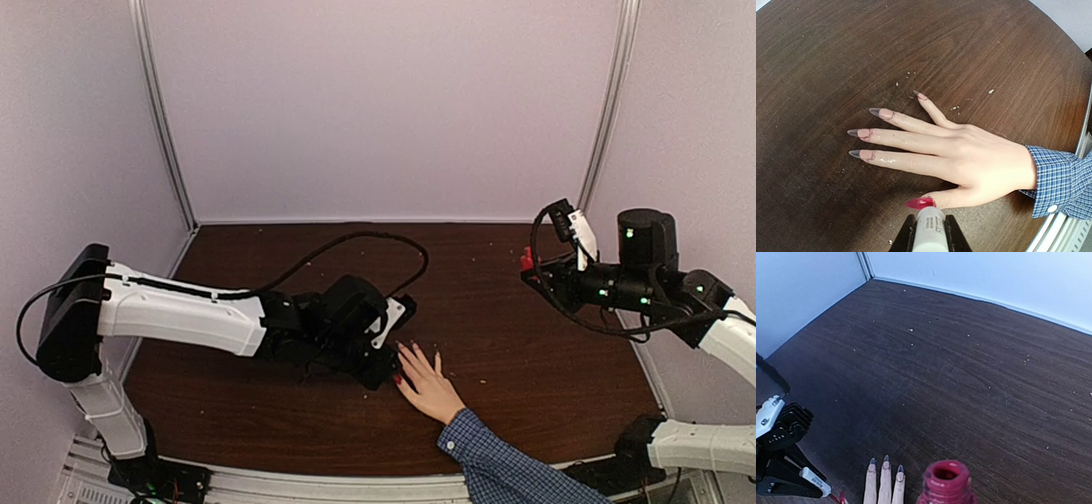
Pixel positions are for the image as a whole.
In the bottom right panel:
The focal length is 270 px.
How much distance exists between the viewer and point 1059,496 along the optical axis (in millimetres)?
306

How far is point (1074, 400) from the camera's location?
40.4cm

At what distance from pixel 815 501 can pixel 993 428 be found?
12.05 inches

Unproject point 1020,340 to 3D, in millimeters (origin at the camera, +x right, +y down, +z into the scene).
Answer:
(195, -78, 529)

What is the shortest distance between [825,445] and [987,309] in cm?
46.7

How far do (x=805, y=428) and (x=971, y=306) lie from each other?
531 millimetres

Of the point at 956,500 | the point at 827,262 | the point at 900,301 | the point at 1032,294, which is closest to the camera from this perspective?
the point at 956,500

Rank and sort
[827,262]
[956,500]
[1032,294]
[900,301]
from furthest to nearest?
[827,262] → [900,301] → [1032,294] → [956,500]

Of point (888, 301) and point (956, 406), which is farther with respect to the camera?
point (888, 301)

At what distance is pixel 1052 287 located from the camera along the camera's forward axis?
1.724 feet

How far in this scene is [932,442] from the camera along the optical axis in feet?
1.356

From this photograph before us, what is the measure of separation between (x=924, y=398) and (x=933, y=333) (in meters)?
0.186

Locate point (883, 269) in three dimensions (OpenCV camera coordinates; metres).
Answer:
(-0.140, -0.370, 0.881)

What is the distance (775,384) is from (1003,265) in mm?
621

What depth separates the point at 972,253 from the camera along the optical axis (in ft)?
2.015

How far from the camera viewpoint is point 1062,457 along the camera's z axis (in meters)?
0.343

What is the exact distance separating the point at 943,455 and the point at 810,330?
57.6cm

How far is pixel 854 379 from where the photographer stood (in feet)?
1.827

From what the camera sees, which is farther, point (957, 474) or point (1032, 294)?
point (1032, 294)

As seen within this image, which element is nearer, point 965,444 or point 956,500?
point 956,500

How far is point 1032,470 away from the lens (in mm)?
344

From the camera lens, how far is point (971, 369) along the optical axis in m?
0.501

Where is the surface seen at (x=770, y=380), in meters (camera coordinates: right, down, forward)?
(-0.406, 0.000, 0.640)
